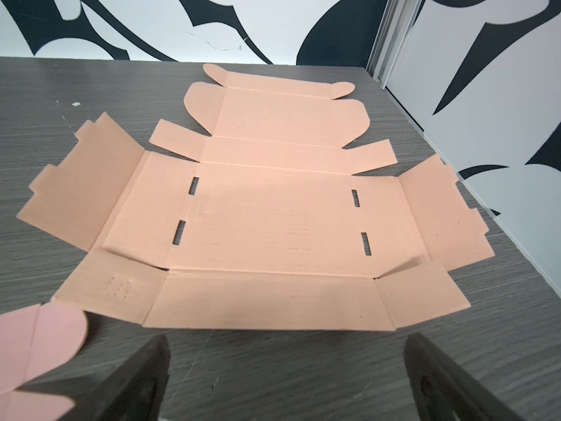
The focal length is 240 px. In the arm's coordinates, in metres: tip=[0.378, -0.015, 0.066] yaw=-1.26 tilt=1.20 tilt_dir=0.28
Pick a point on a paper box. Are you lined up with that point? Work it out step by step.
Paper box: pixel (250, 238)
Going straight down, the gripper lands at: (279, 373)
Offset right in the picture ≈ -0.023 m
Offset up in the picture ≈ 0.081 m
Picture right, in the arm's axes = (cos(yaw), sin(yaw)) = (cos(-1.26), sin(-1.26)) = (0.306, -0.952)
Picture up, in the arm's axes = (-sin(yaw), cos(yaw)) = (0.952, 0.306)
Move = offset right · picture right + offset up · picture up = -0.023 · (0.306, -0.952) + 0.081 · (0.952, 0.306) = (0.070, 0.047) m
New position = tip + move = (0.378, -0.015) + (0.070, 0.047) = (0.448, 0.032) m
Distance to move = √(0.070² + 0.047²) = 0.084 m
Lined up (within 0.02 m)? 0.084 ≥ 0.02, so no
